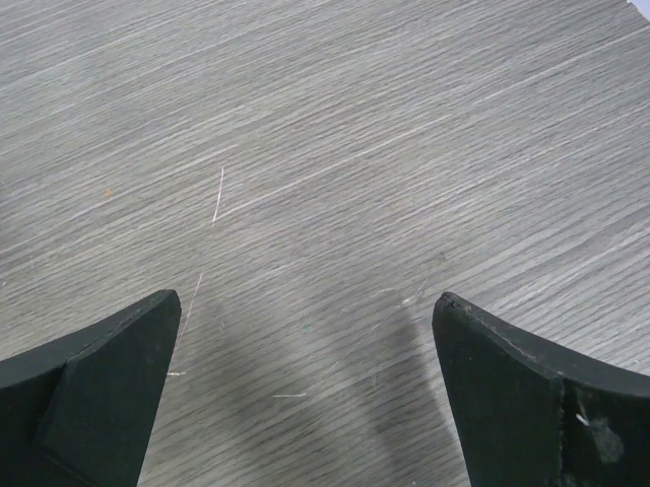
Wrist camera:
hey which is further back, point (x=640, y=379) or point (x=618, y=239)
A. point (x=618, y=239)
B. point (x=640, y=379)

A

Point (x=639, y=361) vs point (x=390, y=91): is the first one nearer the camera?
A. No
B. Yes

B

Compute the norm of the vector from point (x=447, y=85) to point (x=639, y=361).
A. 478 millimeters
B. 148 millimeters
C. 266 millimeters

B

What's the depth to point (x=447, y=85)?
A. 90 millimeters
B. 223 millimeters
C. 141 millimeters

B

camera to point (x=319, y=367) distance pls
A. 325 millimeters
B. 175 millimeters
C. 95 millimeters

B

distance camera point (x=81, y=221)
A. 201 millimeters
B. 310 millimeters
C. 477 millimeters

A

